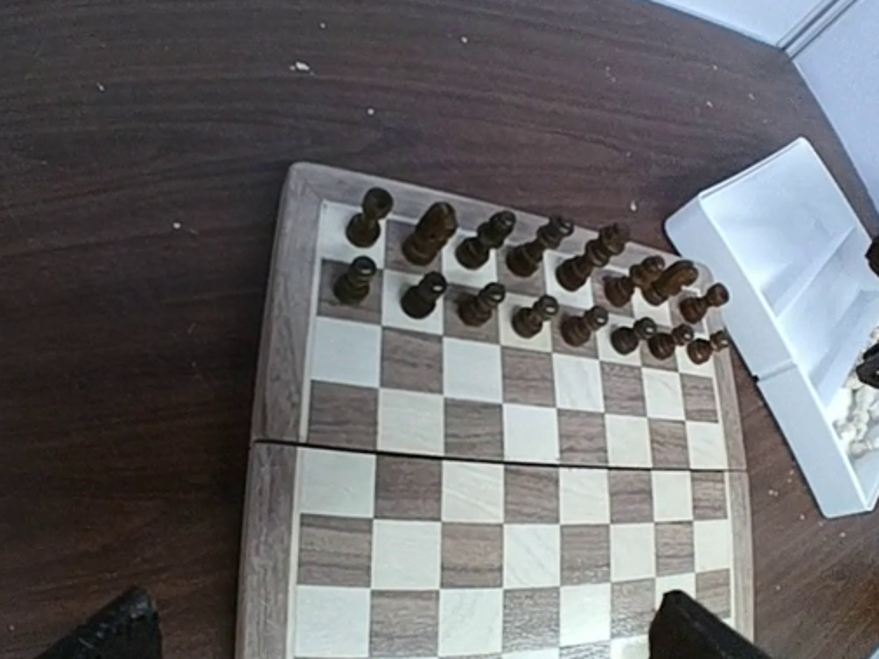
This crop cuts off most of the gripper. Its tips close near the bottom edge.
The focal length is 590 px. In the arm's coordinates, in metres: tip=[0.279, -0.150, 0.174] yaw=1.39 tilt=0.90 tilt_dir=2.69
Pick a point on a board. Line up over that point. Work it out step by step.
Board: pixel (480, 502)
Spot straight below the gripper: (294, 600)
Offset right in the picture ≈ 0.081 m
Offset up in the picture ≈ 0.044 m
Picture right, in the arm's axes = (cos(yaw), sin(yaw)) = (cos(1.39), sin(1.39)) = (0.180, 0.984)
Picture up, in the arm's axes = (-sin(yaw), cos(yaw)) = (-0.984, 0.180)
Move = offset right * picture right + offset up * picture up = 0.081 * (0.180, 0.984) + 0.044 * (-0.984, 0.180) = (-0.029, 0.088) m
Goal = tip + move = (0.279, -0.150) + (-0.029, 0.088) = (0.250, -0.062) m
Length of the move = sqrt((-0.029)^2 + 0.088^2) = 0.093 m
Lined up already (within 0.02 m)? 0.093 >= 0.02, so no
